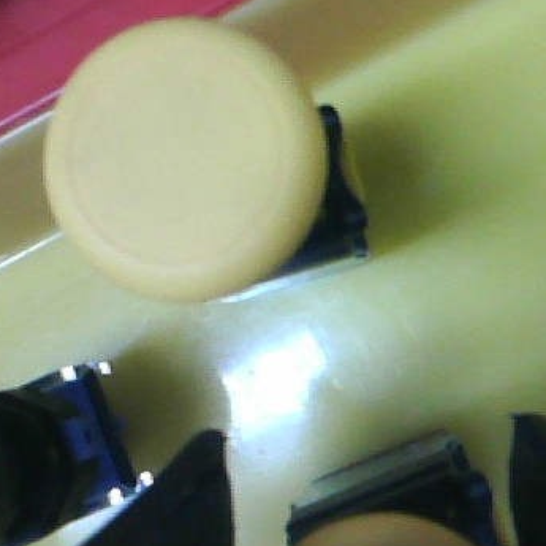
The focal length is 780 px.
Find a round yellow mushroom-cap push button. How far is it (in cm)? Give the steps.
Position in the image: (187, 143)
Endpoints: (81, 64), (288, 255)
Size in the image = √((288 - 81)² + (255 - 64)²) = 282 px
Actual size ≈ 3.9 cm
Distance = focal length · actual size / size in the image = 780 · 3.9 / 282 = 10.8 cm
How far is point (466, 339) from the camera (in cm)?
17.6
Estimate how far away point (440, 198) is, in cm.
17.9
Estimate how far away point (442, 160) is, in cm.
17.9
